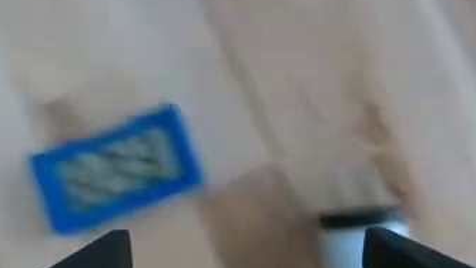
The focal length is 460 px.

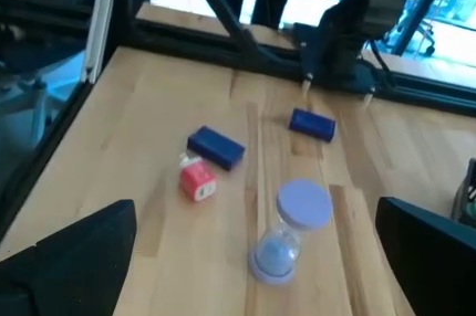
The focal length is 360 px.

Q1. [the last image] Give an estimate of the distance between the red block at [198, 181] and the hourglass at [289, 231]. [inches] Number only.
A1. 4.7

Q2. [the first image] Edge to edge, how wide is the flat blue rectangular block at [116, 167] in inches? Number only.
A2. 1.3

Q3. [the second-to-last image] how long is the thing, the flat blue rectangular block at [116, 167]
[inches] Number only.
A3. 2.5

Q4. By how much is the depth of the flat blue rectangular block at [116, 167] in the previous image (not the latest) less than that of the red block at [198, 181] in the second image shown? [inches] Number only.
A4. 7.1

